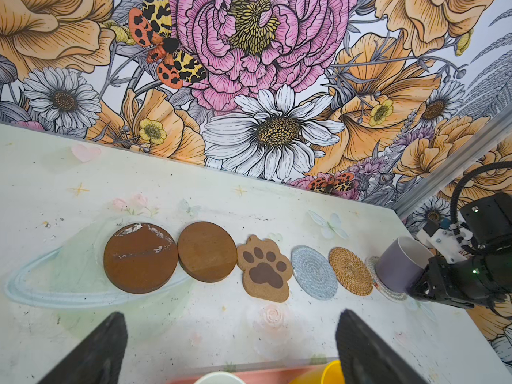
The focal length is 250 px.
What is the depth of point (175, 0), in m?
0.399
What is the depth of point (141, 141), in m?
0.561
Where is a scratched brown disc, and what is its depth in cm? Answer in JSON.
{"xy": [140, 254], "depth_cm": 38.1}
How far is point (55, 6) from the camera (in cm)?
38.3
